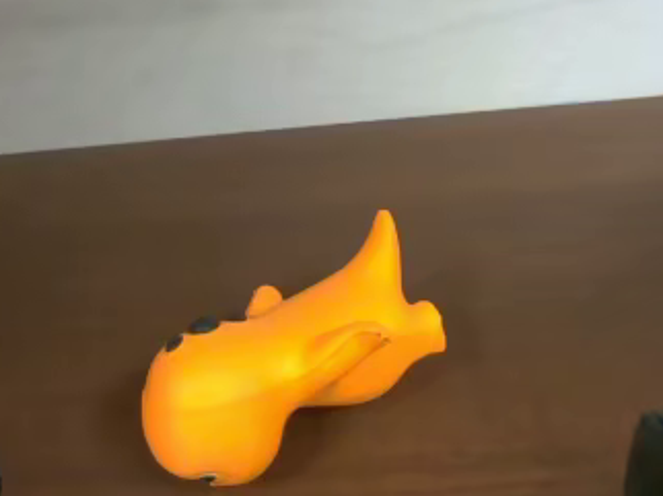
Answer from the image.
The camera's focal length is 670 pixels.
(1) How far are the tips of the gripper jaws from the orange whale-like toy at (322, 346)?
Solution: Roughly 188 millimeters
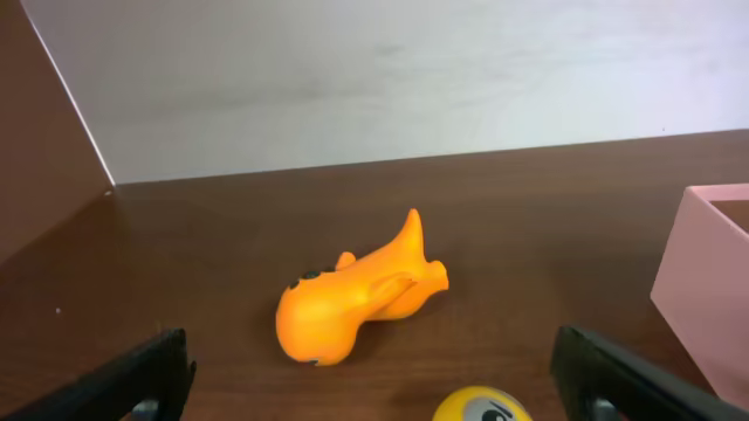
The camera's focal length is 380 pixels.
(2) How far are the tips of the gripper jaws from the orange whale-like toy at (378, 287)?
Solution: Roughly 189 millimeters
